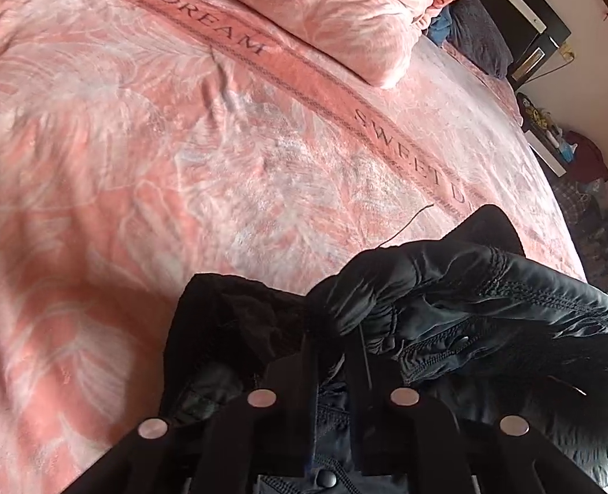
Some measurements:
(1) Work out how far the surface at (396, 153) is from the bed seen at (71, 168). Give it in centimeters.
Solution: 45.4
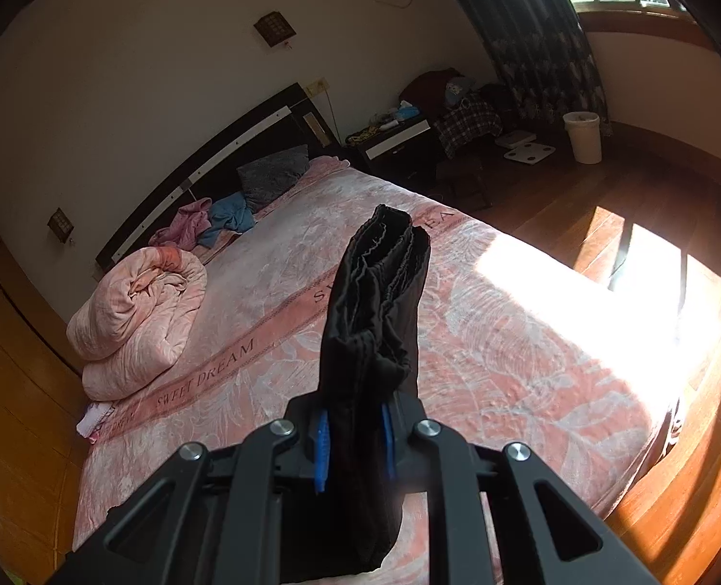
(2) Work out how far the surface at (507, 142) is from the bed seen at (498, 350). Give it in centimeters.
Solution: 205.2
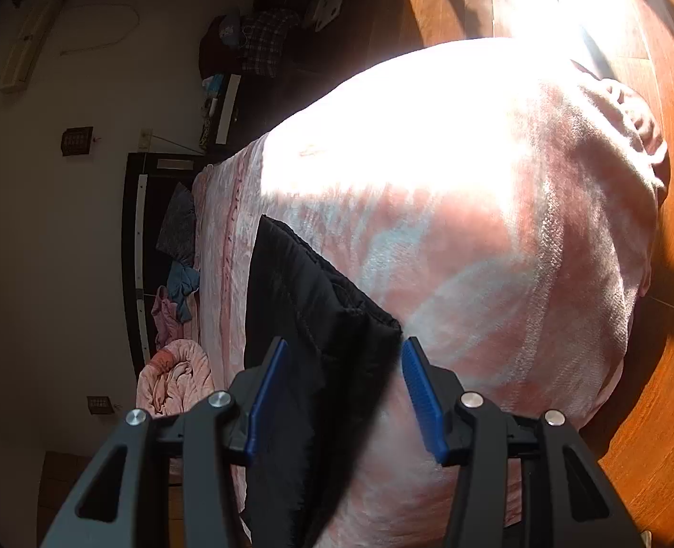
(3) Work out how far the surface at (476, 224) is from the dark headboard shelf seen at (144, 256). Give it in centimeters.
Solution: 213.9
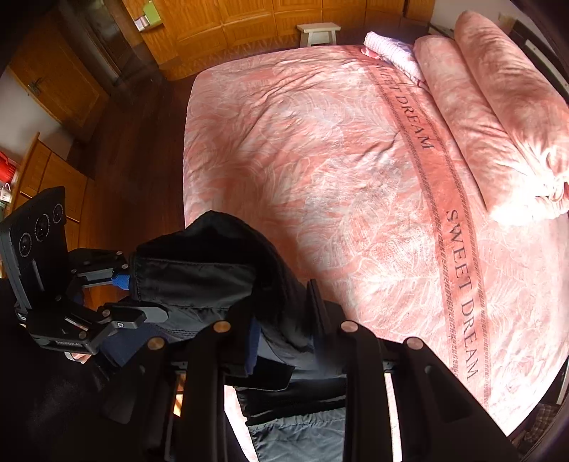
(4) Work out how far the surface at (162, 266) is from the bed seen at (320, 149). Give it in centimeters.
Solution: 43.2
